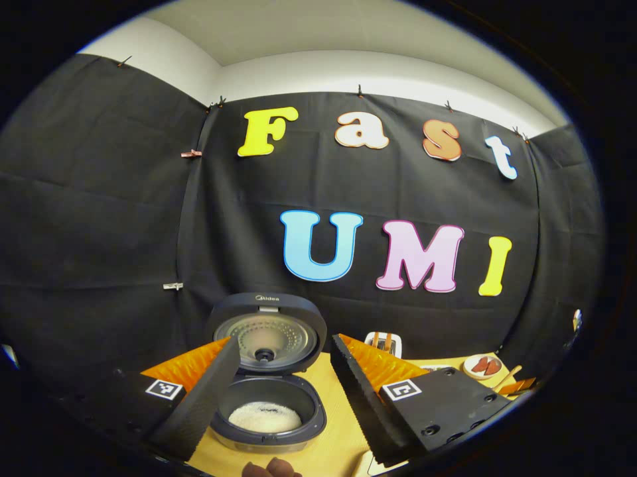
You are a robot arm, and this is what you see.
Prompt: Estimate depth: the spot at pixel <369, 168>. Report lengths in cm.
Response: 82.7 cm

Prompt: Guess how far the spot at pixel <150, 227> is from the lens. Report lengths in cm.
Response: 70.0 cm

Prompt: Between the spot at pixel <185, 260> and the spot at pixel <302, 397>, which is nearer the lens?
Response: The spot at pixel <302, 397>

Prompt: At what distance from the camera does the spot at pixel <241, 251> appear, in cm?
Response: 88.3 cm

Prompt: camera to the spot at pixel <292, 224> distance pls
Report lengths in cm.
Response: 86.5 cm

